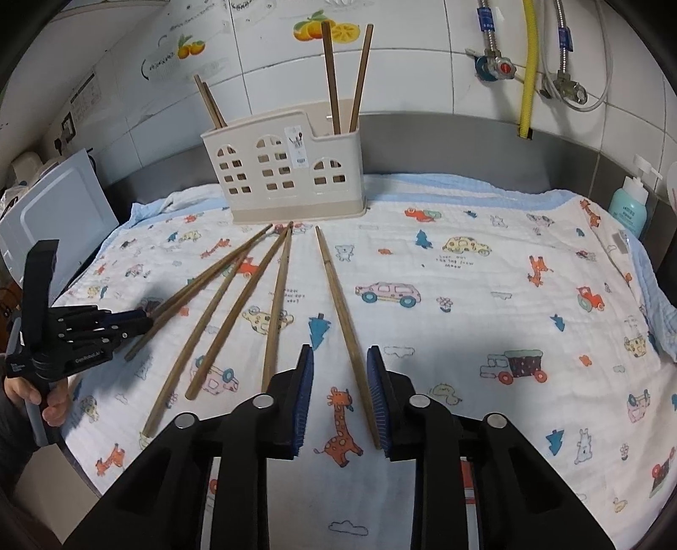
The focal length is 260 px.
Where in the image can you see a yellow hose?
(528,63)

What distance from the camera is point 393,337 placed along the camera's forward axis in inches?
7.52

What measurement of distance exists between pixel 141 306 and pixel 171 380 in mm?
141

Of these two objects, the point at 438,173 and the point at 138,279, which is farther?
the point at 438,173

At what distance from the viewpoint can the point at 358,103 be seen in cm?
23.7

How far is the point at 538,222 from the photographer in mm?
271

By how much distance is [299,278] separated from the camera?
24.9cm

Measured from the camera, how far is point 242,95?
0.333 meters

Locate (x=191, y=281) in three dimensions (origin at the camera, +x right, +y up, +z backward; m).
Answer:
(-0.174, 0.008, -0.274)

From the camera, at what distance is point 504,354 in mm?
162

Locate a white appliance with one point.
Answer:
[55,211]

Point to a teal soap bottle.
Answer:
(630,207)

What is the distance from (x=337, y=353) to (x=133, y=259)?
1.309 ft

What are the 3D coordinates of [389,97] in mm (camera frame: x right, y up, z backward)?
(79, 291, -314)

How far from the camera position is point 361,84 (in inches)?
8.76

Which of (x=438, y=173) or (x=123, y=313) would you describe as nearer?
(x=123, y=313)

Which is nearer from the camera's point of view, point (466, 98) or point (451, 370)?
point (451, 370)

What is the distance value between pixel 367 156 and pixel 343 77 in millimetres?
139

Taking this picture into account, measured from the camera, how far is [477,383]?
152 mm

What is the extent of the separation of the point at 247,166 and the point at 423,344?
0.905 feet
